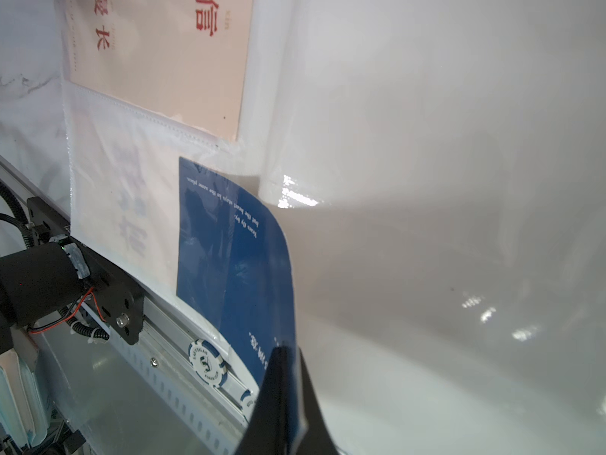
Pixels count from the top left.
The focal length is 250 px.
Depth to the spot at pixel column 81, row 192, please.
0.197 m.
For the spot at pixel column 306, row 153 and the spot at pixel column 409, row 48, how much farther from the camera is the first?
0.024 m.
Along the viewing direction, how far away is the spot at pixel column 434, row 319?
0.107 m.
How far from the camera would you say the spot at pixel column 533, row 35 is?
0.071 m.
How far does the camera sit from the spot at pixel column 585, row 45?
0.068 m.
please estimate depth for the spot at pixel column 302, row 15
0.088 m.
